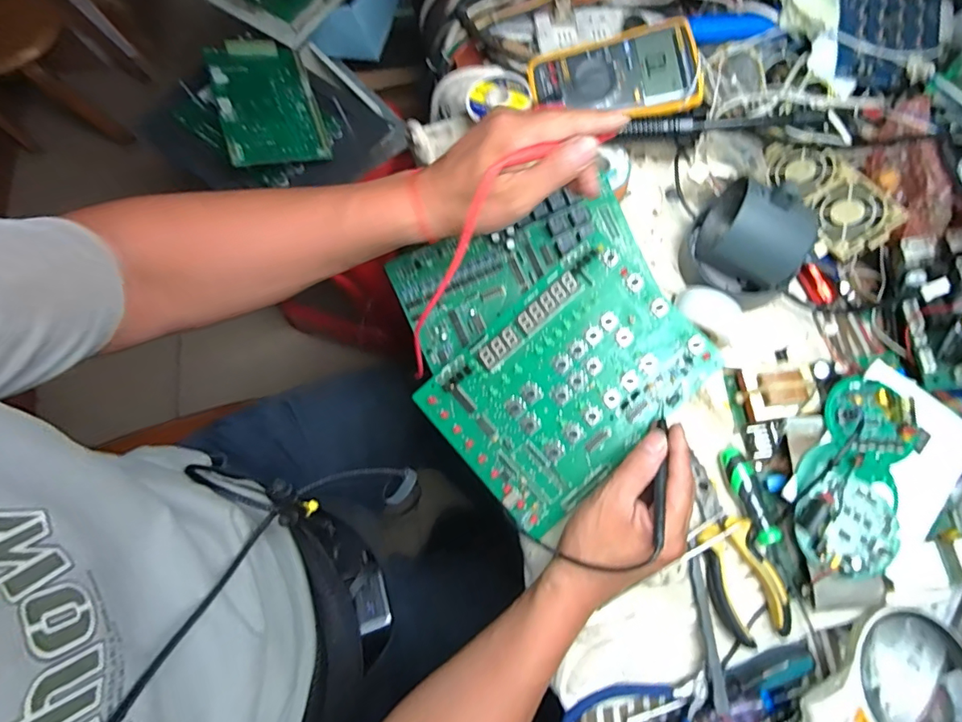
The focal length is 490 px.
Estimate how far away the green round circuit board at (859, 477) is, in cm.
38.5
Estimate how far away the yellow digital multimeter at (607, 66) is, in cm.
52.5
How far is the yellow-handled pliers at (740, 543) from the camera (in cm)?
39.3
